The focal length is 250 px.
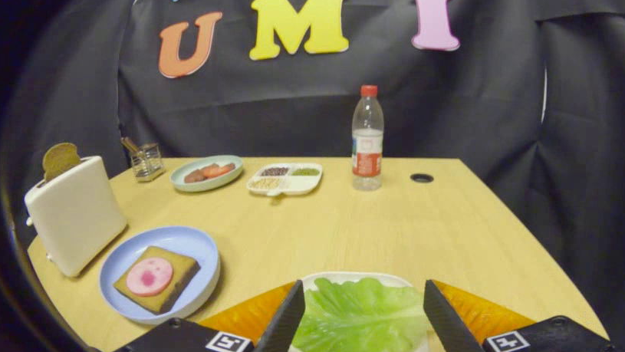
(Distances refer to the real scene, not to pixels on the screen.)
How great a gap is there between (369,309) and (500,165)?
83.9 cm

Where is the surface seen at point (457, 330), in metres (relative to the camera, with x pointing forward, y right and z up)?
(0.071, 0.055, -0.077)

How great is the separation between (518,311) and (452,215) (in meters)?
0.236

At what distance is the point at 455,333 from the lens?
7.1 centimetres

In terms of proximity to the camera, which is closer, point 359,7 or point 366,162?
point 366,162

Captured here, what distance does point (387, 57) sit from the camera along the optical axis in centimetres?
69.7

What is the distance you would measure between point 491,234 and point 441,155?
570mm

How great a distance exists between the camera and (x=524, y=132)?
2.032 ft

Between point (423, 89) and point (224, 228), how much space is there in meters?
0.746

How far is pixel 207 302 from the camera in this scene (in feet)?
0.772

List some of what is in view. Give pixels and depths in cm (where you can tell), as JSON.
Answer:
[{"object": "small glass holder", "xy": [146, 160]}, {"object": "green lettuce leaf", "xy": [357, 324], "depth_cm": 17.9}, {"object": "white divided dish", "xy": [284, 177], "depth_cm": 57.5}, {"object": "wooden table", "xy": [365, 231], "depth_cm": 35.7}, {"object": "water bottle", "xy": [367, 139]}, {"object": "white toaster", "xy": [75, 212]}]

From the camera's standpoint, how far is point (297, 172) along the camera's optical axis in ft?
1.981

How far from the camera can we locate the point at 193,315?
211mm

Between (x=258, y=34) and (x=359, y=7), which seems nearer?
(x=359, y=7)

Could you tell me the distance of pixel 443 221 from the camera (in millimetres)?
352

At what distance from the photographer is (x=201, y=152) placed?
0.955 meters

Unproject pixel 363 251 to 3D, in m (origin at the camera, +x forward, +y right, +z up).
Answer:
(0.312, 0.065, -0.116)

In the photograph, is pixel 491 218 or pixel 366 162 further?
pixel 366 162
